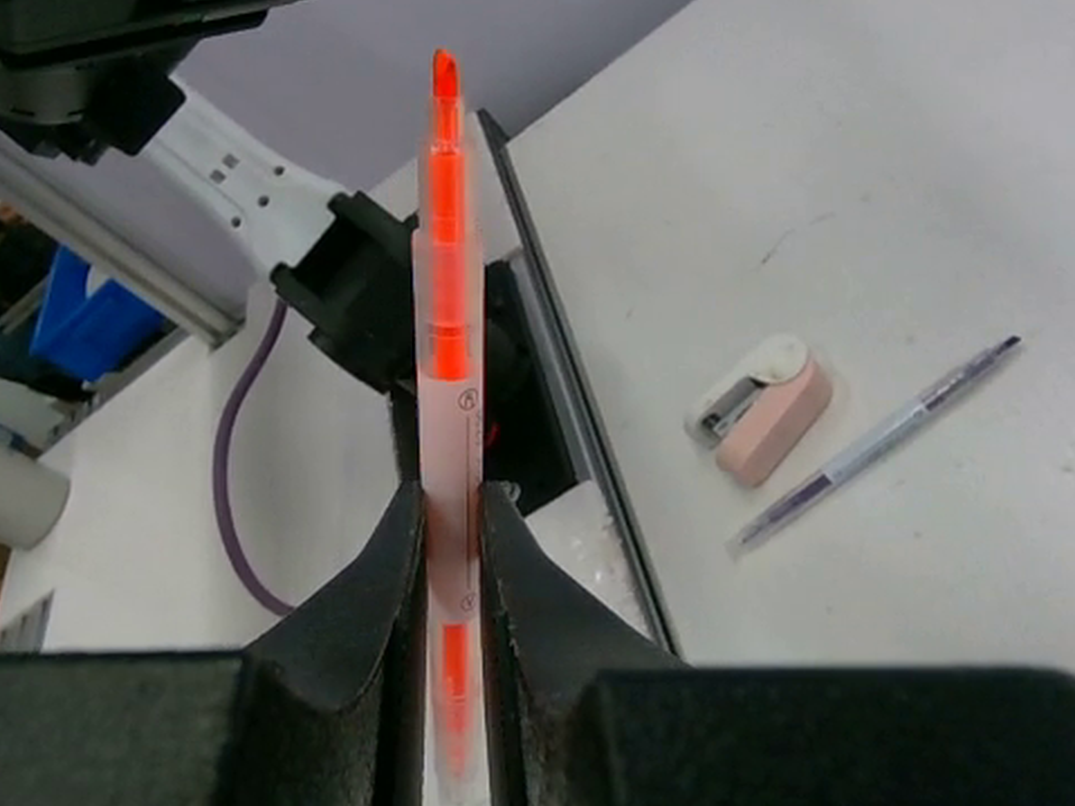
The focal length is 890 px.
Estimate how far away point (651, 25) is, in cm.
69.4
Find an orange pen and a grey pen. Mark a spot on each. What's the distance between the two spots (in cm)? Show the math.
Orange pen: at (443, 241), depth ≈ 12.0 cm
Grey pen: at (932, 403), depth ≈ 35.8 cm
Offset across the image ≈ 19.6 cm
Depth offset = 35.8 - 12.0 = 23.8 cm
Straight-line distance = √(offset across the image² + depth offset²) = √(19.6² + 23.8²) = 30.8 cm
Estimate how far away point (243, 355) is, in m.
0.76
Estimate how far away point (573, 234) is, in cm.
57.5
